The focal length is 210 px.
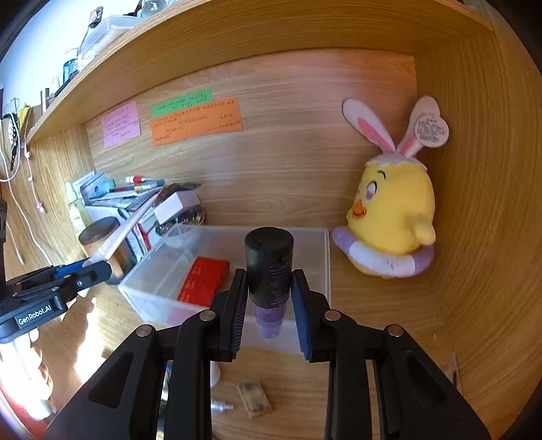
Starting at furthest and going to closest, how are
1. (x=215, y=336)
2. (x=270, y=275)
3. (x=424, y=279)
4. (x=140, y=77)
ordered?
1. (x=424, y=279)
2. (x=140, y=77)
3. (x=270, y=275)
4. (x=215, y=336)

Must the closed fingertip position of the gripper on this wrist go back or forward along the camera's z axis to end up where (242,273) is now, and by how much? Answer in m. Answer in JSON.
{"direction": "back", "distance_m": 0.018}

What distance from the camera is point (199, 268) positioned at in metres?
0.317

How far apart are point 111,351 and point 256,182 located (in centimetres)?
39.0

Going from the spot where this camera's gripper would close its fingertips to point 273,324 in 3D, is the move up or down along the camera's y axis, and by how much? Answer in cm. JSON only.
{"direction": "down", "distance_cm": 2.7}

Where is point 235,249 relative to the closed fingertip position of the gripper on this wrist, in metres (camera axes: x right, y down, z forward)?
(-0.054, 0.006, 0.214)

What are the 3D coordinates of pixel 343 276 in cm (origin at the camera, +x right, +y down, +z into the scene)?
(11.9, 8.1, 30.5)

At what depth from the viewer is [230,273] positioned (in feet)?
1.104

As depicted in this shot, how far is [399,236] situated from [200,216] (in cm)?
34.5

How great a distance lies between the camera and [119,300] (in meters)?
0.293

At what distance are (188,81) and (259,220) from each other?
318 millimetres

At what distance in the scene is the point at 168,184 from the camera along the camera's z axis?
0.433 metres

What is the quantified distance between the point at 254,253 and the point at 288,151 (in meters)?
0.294

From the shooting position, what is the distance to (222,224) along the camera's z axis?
0.454 metres

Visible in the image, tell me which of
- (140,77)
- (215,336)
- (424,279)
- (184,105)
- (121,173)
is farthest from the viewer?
(121,173)

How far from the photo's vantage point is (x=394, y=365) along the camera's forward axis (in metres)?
0.044

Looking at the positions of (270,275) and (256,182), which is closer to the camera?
(270,275)

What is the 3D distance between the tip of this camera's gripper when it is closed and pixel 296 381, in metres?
0.144

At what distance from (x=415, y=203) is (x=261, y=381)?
268mm

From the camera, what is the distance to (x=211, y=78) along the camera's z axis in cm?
29.9

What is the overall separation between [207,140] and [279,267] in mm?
344

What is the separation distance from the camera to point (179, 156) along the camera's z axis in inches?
15.51

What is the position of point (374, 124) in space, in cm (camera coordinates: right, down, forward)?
(16.4, -15.2, 26.1)

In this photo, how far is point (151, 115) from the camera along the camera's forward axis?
1.153 ft

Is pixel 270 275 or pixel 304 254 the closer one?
pixel 270 275

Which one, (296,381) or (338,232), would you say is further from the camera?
(338,232)

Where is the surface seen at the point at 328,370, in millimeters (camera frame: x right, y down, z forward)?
(67, 160, 182)
